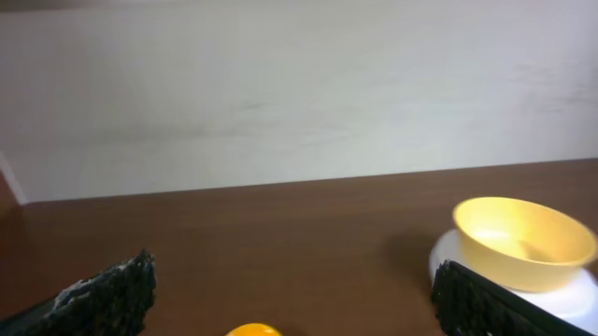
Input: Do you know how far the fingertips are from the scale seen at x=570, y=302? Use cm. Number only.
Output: 32
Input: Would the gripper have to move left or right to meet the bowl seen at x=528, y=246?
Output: right
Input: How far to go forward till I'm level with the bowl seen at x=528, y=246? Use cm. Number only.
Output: 20
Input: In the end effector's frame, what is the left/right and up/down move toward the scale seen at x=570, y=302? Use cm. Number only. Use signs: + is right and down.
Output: 25, 16
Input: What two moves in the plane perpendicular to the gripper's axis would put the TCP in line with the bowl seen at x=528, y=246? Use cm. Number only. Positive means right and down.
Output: 26, 16
